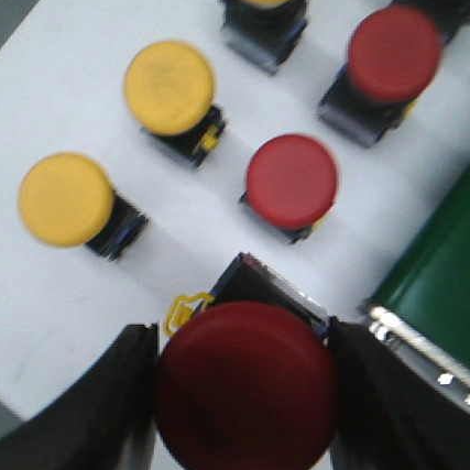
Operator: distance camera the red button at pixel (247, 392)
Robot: 0.104 meters
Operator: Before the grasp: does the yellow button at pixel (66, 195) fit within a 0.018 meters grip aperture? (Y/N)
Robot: N
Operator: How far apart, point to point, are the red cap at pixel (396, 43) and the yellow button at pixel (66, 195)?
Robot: 0.148 meters
